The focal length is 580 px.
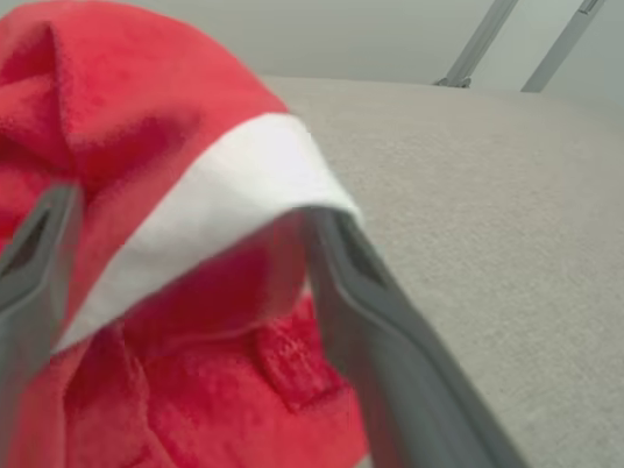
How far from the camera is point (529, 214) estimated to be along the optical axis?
0.395 meters

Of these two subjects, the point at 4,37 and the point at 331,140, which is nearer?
the point at 4,37

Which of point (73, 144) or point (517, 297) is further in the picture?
point (517, 297)

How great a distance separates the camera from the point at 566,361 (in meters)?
0.288

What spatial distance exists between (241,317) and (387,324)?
0.222 feet

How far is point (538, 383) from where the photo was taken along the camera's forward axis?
26.8 cm

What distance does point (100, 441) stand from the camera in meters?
0.132

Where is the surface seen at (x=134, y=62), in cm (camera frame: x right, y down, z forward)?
(-4.1, -4.0, 12.5)

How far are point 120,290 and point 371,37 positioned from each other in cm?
98.9

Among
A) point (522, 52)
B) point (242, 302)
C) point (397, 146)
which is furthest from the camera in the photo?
point (522, 52)

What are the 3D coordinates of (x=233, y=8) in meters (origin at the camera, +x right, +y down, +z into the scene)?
(-0.108, -0.315, 0.769)

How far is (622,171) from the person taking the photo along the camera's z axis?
54.6 centimetres

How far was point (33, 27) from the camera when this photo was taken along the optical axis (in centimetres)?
12.2

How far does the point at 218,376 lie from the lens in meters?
0.164

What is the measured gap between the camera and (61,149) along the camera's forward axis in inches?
4.60

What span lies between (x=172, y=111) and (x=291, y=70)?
0.865 metres

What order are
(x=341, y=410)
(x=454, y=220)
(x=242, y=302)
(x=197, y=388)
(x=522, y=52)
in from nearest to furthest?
1. (x=242, y=302)
2. (x=197, y=388)
3. (x=341, y=410)
4. (x=454, y=220)
5. (x=522, y=52)

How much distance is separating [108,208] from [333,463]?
112mm

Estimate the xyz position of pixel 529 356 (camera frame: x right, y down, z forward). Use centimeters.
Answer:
(9.3, 5.3, 27.9)

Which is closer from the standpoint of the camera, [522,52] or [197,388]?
[197,388]

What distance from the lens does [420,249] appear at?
0.311 meters

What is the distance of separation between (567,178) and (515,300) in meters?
0.204

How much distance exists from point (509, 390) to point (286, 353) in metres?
0.122
